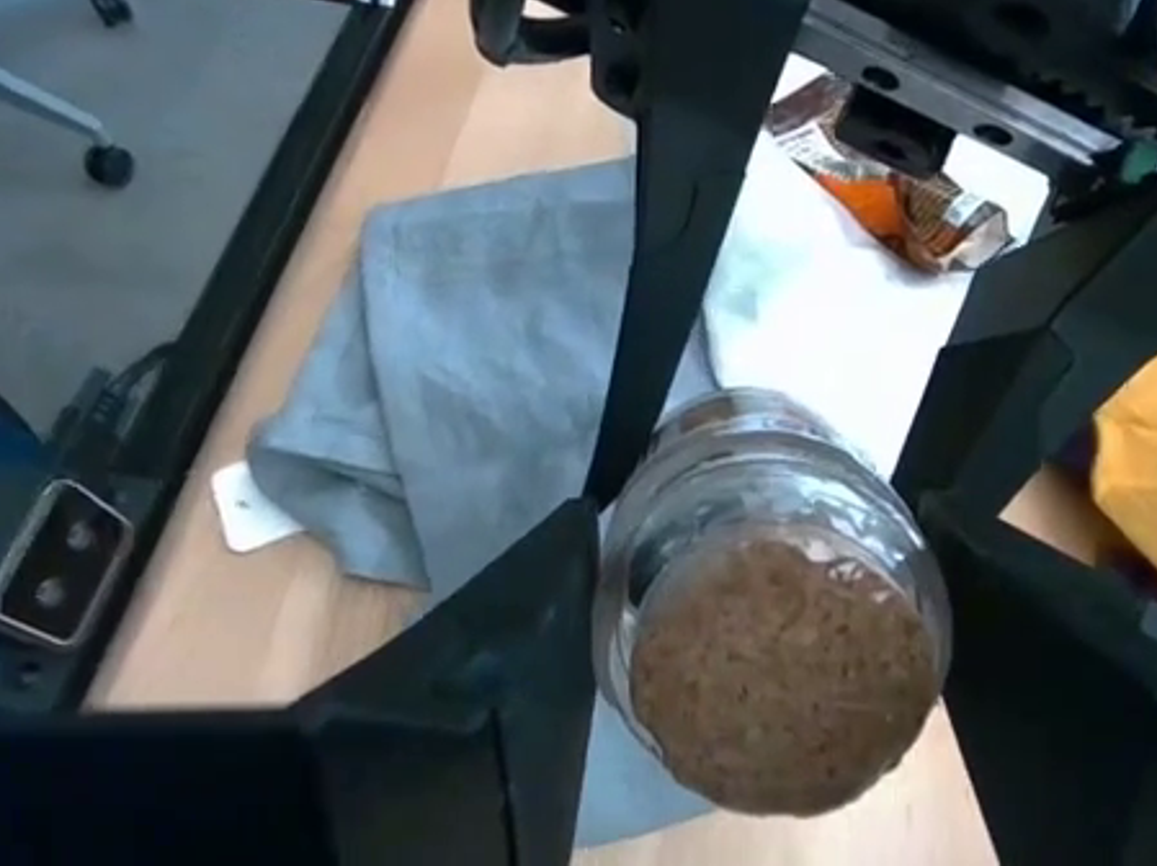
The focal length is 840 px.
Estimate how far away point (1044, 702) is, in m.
0.072
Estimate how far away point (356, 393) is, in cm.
30.4
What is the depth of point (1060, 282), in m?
0.127
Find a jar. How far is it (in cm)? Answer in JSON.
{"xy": [769, 591], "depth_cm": 7.9}
